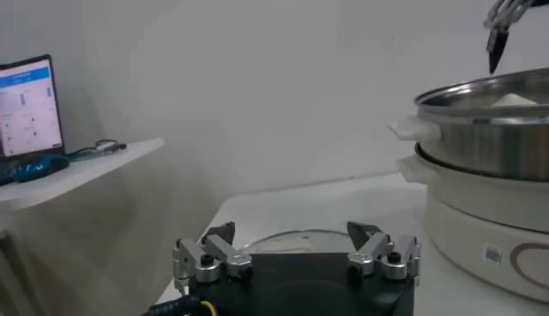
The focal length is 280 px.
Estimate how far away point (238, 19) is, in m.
0.67
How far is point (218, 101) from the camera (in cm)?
72.9
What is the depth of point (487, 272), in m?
0.32
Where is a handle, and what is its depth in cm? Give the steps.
Pixel: (413, 129)
Opposite edges: (388, 126), (440, 131)
Span in pixels = √((440 - 388)² + (131 - 126)²) = 52 px
True span ≈ 7.1 cm
Distance from the camera = focal length · true span / span in pixels = 280 · 7.1 / 52 = 38.2 cm
